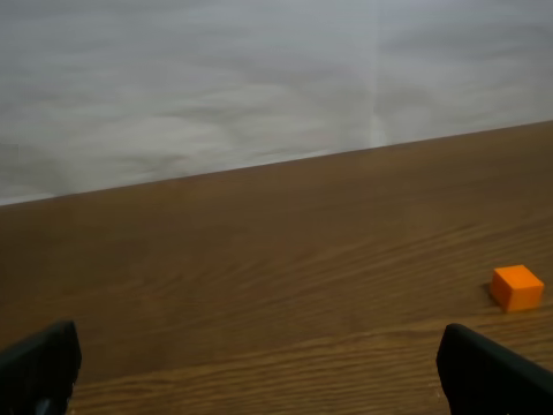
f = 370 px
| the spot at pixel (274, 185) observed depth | 576 mm |
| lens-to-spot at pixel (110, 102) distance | 565 mm |
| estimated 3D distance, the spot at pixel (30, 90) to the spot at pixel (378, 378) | 600 mm |
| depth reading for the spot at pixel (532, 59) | 632 mm |
